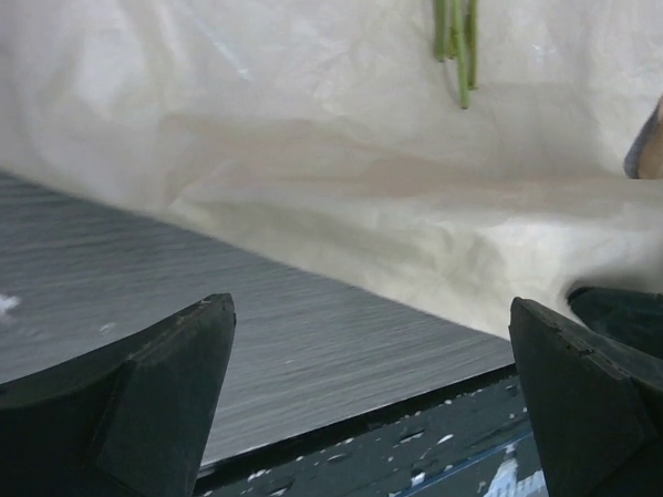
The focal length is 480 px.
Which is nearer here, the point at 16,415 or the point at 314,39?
the point at 16,415

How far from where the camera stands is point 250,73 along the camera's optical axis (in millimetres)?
219

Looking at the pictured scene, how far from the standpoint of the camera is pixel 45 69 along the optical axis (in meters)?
0.184

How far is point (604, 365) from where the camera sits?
0.279 feet

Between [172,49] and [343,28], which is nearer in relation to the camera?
[172,49]

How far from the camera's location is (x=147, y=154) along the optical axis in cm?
20.6

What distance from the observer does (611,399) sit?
0.268 feet

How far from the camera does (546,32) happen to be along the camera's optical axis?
0.984ft

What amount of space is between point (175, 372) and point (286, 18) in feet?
0.566

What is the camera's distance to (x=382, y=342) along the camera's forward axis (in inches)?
11.46

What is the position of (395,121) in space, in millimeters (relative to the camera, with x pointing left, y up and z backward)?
(-36, 70, -260)

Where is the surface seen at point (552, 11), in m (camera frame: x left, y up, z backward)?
(-0.145, 0.156, -0.299)

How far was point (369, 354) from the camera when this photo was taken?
0.288 metres

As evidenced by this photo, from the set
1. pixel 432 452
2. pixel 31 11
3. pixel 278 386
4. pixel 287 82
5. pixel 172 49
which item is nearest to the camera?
pixel 31 11

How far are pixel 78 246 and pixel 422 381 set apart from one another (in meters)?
0.217

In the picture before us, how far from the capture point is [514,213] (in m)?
0.184

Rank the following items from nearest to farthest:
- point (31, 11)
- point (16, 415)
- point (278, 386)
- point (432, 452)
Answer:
point (16, 415)
point (31, 11)
point (278, 386)
point (432, 452)

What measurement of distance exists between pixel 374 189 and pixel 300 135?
0.065 meters

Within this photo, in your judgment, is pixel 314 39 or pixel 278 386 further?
pixel 278 386

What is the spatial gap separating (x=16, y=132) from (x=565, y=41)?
1.041 ft

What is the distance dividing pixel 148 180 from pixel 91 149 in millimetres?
23

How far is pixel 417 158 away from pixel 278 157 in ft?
0.286

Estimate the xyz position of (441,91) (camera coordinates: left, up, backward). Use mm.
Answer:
(-64, 91, -271)
